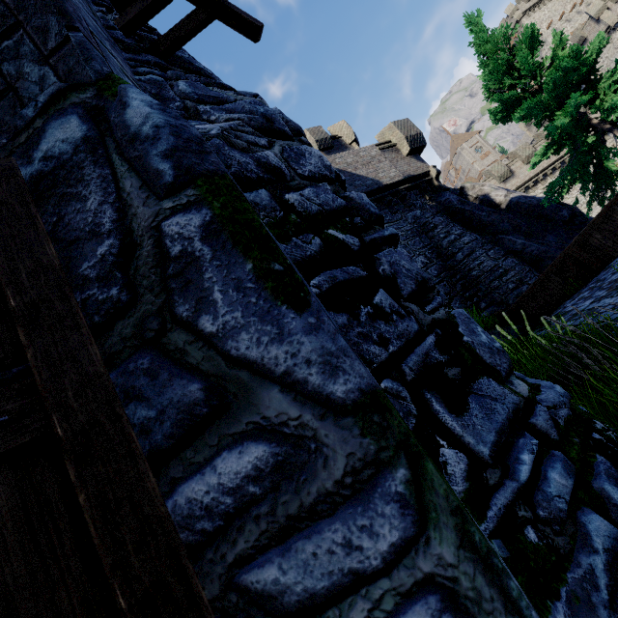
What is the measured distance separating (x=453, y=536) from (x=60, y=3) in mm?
2119

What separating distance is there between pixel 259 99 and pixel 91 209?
2556 mm

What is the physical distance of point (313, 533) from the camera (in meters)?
0.69

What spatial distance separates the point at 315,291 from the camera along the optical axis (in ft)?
5.65

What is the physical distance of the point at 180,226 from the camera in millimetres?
915

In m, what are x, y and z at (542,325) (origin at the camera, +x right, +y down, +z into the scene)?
(6.29, 0.46, 8.33)

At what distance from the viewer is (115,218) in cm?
97

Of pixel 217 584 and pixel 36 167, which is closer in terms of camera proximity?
pixel 217 584

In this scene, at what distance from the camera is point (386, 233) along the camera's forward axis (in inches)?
96.9

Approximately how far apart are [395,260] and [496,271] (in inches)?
479

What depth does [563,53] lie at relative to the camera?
11875mm

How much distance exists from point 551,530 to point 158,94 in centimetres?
373

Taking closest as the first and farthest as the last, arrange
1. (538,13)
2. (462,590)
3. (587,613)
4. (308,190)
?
(462,590) < (587,613) < (308,190) < (538,13)

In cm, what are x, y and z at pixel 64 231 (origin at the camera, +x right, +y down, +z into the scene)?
(-80, -25, 101)

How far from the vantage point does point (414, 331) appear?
1829 millimetres

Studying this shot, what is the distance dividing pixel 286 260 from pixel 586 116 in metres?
16.4

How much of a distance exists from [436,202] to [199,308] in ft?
55.0

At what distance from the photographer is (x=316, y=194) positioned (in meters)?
2.27

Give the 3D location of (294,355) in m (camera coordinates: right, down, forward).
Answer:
(-0.04, 0.12, 0.79)

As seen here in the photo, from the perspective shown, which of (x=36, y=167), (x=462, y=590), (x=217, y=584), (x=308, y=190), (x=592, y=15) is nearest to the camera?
(x=462, y=590)

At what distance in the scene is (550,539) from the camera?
1359 mm

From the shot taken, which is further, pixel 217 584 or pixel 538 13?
pixel 538 13
